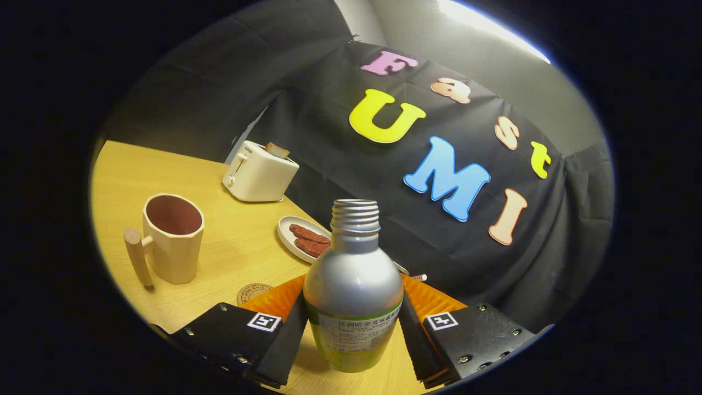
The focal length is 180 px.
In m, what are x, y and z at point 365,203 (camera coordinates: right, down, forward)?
(0.006, -0.001, 0.099)

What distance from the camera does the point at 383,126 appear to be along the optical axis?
0.717 meters

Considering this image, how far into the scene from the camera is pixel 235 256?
244 millimetres

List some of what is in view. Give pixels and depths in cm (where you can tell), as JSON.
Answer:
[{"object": "cream toaster", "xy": [259, 171], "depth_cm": 42.0}, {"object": "small plate", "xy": [290, 237]}, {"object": "bottle", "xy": [354, 291], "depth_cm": 8.5}, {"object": "round coaster", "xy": [253, 292], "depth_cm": 19.4}, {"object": "wooden table", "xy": [230, 247], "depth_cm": 25.7}, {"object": "pale cup", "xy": [173, 239]}]

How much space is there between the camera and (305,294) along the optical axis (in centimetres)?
9.9

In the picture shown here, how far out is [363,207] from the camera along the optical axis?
97 mm

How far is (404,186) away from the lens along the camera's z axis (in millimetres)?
693

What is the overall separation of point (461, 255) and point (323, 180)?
69.9cm

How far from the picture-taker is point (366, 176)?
0.719 metres

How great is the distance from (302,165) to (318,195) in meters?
0.183

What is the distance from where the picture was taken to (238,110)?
2.372 feet

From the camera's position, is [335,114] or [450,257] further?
[335,114]

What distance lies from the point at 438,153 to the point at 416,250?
47.3cm

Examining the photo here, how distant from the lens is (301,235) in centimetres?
41.5

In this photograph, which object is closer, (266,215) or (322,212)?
(266,215)

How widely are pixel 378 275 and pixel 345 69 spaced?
1.171 m

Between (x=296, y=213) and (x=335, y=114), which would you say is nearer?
(x=296, y=213)

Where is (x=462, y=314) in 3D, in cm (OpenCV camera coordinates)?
(5.6, 6.5, 6.3)
